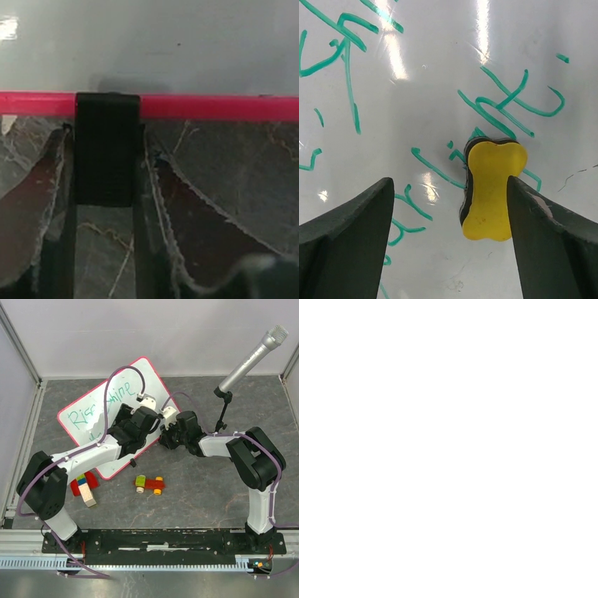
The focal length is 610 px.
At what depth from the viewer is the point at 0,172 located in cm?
15.8

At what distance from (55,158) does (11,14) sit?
0.102 feet

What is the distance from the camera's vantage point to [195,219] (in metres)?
0.093

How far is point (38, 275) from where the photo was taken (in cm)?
6.9

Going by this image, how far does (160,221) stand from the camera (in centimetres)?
9.2

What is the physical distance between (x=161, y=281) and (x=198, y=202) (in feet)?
0.107

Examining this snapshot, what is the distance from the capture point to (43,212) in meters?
0.094

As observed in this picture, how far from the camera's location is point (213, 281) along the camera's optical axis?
0.068m

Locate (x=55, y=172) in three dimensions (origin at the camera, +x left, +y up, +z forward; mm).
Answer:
(17, -4, 112)

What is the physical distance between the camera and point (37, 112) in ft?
0.437

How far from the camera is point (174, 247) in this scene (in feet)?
0.266

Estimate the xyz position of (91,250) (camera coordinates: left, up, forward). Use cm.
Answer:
(1.5, -2.5, 15.8)

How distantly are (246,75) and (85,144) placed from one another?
3.6 cm

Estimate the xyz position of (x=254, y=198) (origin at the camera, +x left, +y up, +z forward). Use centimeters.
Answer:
(-2.6, -1.2, 15.5)

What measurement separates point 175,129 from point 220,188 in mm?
18

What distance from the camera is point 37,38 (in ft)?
0.407
